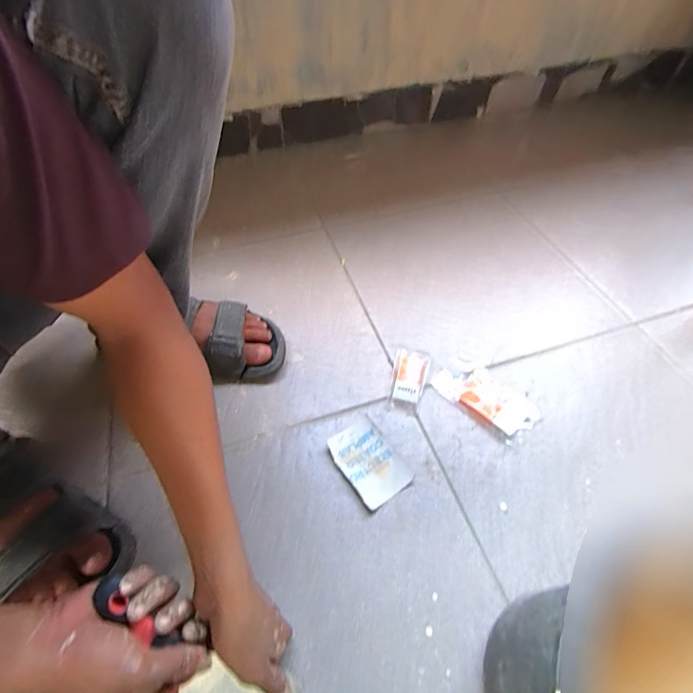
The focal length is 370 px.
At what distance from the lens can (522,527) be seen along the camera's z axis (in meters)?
0.419

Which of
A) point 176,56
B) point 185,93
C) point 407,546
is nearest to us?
point 176,56

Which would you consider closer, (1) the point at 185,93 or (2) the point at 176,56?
(2) the point at 176,56

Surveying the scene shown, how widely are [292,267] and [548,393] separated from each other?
18.57 inches

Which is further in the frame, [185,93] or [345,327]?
[345,327]

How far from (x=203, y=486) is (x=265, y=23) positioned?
90.9 centimetres

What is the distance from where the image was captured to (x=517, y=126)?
3.354 feet

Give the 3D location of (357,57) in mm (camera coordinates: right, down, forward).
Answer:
(24, -664, 850)

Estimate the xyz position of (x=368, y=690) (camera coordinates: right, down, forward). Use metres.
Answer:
(0.021, 0.319, 0.337)

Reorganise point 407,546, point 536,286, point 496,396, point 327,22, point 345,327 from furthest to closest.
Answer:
point 327,22 > point 536,286 > point 345,327 > point 496,396 > point 407,546

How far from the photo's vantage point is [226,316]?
1.733 feet

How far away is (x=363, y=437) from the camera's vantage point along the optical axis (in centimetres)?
47.7

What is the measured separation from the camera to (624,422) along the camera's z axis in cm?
49.6

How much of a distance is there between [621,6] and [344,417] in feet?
5.126

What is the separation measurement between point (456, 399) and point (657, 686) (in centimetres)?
31.1

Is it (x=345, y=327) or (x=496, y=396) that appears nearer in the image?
(x=496, y=396)

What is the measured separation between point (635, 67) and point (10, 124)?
1466mm

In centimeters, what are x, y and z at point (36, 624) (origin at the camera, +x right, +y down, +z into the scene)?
(-22.5, 20.2, 25.8)

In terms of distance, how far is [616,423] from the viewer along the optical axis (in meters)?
0.495

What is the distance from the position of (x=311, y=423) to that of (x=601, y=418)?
1.279 feet

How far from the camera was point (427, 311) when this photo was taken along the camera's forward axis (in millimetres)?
611

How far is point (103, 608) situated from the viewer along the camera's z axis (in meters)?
0.280

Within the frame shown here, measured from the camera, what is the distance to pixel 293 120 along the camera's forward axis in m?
0.898
